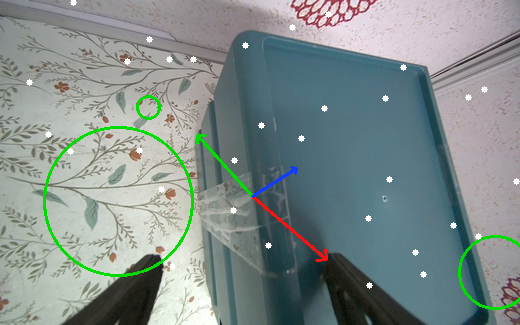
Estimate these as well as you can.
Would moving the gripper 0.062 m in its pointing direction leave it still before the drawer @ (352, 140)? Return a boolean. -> false
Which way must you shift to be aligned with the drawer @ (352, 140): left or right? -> right
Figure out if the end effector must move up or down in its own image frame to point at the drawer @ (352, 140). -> up
